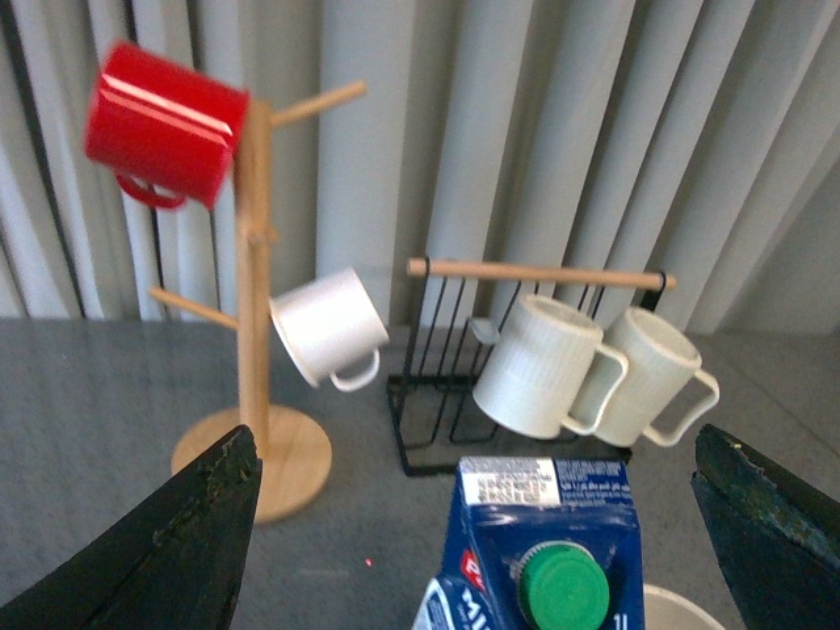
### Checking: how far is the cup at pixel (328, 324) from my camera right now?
I'd estimate 0.368 metres.

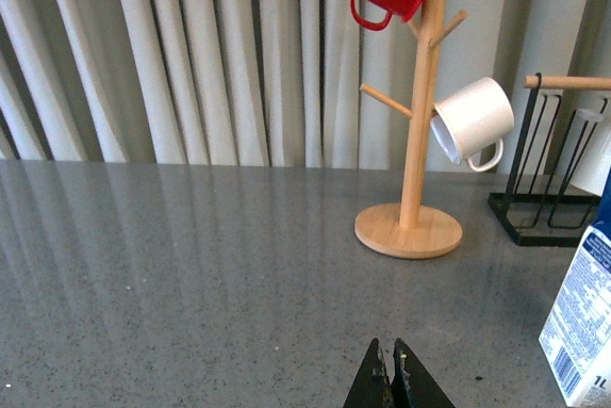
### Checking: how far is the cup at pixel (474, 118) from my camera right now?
I'd estimate 0.426 metres.

